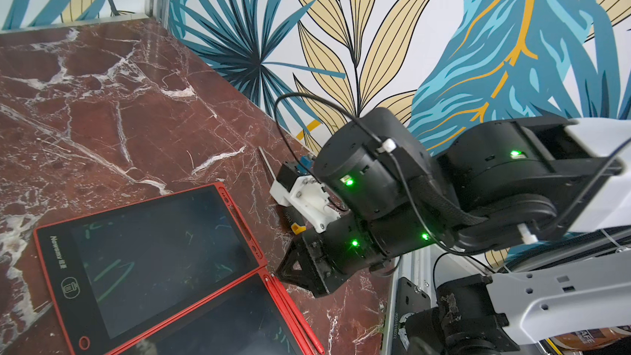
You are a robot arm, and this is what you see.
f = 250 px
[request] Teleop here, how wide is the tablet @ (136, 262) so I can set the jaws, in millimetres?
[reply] 142 mm.
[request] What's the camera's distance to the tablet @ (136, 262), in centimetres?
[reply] 28.5 cm.
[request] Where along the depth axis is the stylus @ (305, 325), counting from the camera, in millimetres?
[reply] 340 mm.
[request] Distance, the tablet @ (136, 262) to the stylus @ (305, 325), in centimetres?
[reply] 22.5 cm.
